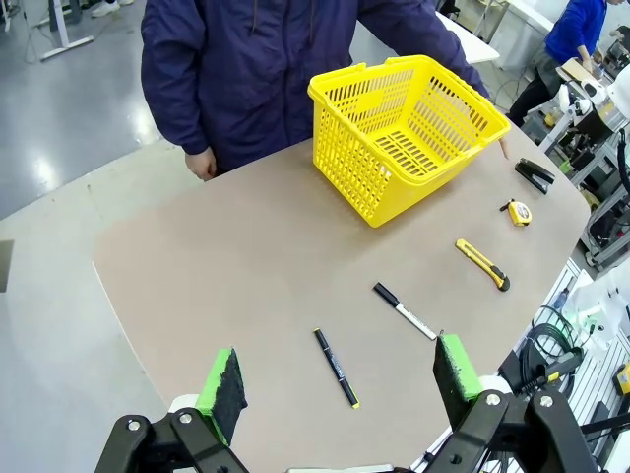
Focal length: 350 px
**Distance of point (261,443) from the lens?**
44.5 centimetres

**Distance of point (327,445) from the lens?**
46.1 centimetres

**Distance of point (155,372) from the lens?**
45.8 centimetres

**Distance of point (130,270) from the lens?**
52.0 centimetres

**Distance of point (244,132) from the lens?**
72.6 centimetres

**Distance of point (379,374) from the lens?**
52.9 centimetres

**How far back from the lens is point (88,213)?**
150.2 centimetres

